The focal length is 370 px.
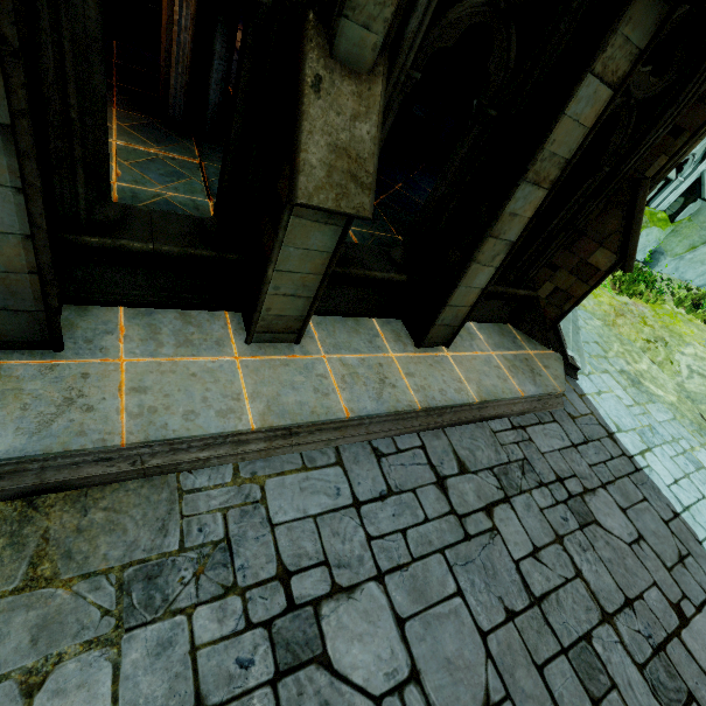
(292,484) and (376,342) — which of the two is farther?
(376,342)

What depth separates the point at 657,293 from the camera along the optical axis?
12.4 m

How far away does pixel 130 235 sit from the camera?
146 inches

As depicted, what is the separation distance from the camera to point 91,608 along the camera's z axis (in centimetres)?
271

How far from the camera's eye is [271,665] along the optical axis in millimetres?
2875

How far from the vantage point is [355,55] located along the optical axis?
301 centimetres

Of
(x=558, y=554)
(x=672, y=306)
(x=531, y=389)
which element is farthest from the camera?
(x=672, y=306)

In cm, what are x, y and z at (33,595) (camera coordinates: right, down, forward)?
(-224, 170, 264)

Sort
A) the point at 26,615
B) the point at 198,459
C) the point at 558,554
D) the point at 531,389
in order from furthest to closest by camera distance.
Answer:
the point at 531,389
the point at 558,554
the point at 198,459
the point at 26,615

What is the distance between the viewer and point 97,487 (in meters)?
3.22

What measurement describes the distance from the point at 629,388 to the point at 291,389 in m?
8.35

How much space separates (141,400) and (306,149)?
2.70m

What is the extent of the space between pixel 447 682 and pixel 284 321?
3869 mm

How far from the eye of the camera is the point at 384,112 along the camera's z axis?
366 centimetres

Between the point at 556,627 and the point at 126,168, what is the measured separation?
752cm

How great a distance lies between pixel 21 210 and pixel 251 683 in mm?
3835

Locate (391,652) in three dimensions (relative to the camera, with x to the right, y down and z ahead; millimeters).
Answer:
(338, 2624, 3239)

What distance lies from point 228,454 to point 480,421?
148 inches

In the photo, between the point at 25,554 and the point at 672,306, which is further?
the point at 672,306

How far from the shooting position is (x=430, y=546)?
4035 mm

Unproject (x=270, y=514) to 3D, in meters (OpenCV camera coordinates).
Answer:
(-0.80, 1.57, 3.63)

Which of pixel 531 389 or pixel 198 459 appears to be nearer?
pixel 198 459

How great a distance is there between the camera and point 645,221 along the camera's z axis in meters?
13.1
